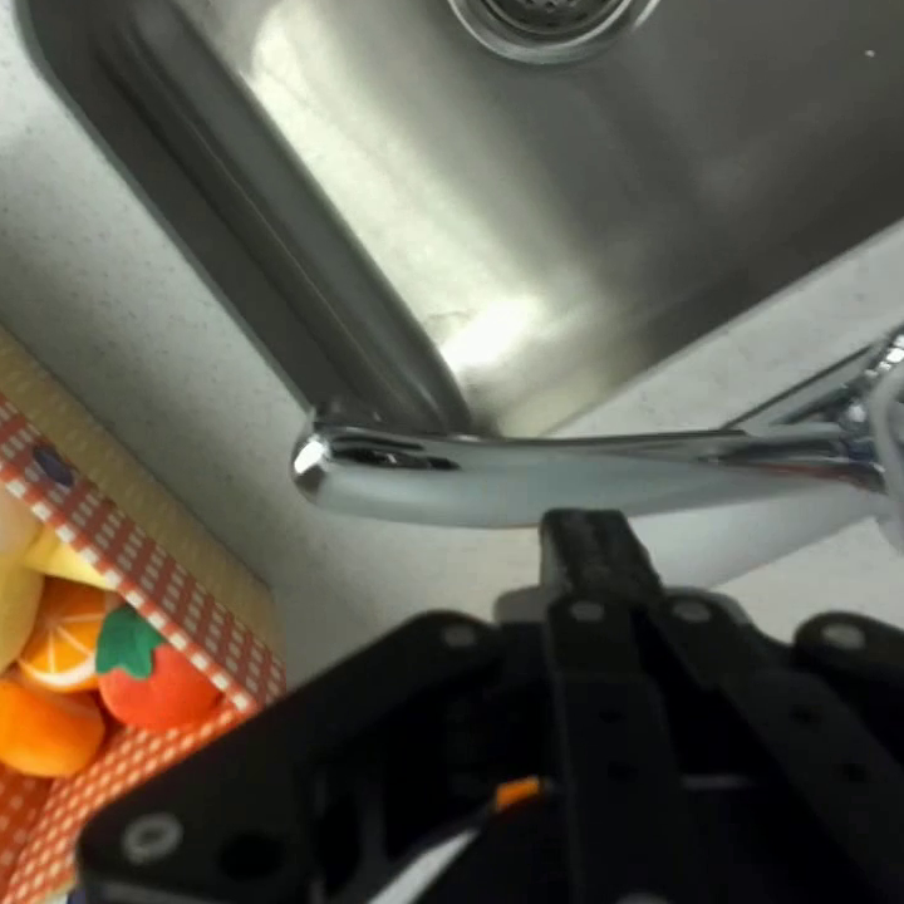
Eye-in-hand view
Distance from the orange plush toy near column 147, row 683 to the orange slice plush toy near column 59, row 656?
I get 0.054 meters.
